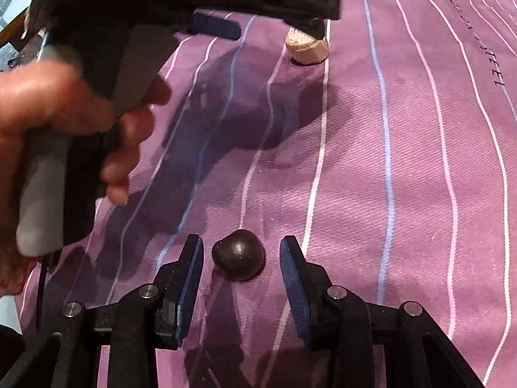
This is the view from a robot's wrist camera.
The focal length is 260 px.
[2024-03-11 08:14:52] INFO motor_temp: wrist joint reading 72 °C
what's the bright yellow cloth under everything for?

the cloth is actually purple, not yellow, and i can't tell what it's for beyond covering the surface.

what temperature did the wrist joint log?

72 °c

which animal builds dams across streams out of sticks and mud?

beavers build dams out of sticks and mud.

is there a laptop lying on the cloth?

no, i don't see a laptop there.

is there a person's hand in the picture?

yes, on the left side

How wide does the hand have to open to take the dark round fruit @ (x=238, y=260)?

0.027 m.

